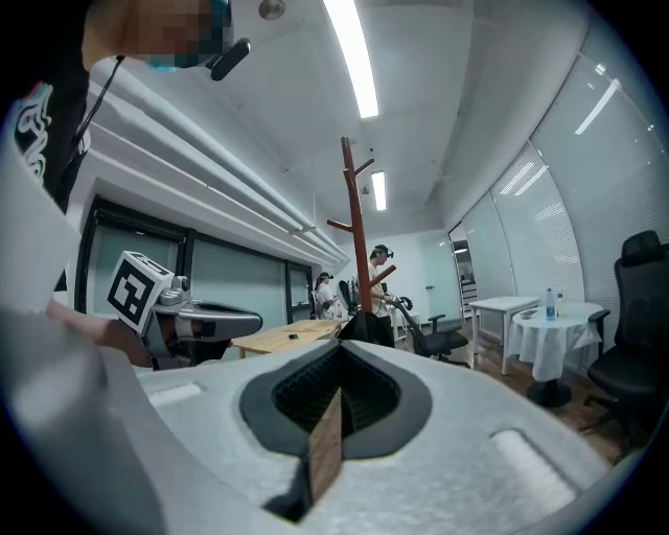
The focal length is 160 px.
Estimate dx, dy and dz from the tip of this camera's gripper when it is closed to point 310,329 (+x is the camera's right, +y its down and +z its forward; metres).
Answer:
(-0.304, 0.699, 1.624)

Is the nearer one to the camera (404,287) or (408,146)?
(408,146)

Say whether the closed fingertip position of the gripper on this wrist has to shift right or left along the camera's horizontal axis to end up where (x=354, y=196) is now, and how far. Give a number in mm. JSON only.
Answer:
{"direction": "right", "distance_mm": 62}

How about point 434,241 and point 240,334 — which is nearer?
point 240,334

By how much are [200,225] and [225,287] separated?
805mm

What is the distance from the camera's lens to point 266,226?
197.5cm

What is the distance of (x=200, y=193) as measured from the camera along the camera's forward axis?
1065 mm

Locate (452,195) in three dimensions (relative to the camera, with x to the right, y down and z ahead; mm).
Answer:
(2713, -1638, 3105)

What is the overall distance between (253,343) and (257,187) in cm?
138.7

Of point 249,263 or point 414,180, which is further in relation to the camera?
point 414,180

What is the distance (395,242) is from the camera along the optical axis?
428.7 centimetres

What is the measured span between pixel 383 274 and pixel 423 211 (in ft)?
15.566

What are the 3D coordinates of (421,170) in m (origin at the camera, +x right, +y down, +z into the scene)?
(1.831, -2.055, 2.920)

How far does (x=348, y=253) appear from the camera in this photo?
464.5 cm

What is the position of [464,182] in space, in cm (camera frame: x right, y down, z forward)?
(253.7, -165.3, 245.0)

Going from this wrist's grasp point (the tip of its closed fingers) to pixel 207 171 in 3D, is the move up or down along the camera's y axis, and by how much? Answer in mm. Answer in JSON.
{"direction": "up", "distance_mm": 733}

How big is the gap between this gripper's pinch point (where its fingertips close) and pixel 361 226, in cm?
42.3

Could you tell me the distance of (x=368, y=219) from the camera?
4.621 meters

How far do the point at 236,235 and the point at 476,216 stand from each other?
390.4 cm

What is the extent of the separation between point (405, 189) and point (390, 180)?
0.628 m

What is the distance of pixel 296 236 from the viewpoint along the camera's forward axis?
2503 millimetres

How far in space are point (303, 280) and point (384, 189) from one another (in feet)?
8.371

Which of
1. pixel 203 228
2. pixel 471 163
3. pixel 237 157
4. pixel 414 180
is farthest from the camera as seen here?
pixel 414 180

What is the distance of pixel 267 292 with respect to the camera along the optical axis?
2.389 m

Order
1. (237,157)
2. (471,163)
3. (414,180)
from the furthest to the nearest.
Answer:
(414,180), (471,163), (237,157)

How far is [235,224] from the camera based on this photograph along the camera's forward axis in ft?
4.967

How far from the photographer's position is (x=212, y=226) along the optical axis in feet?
4.156
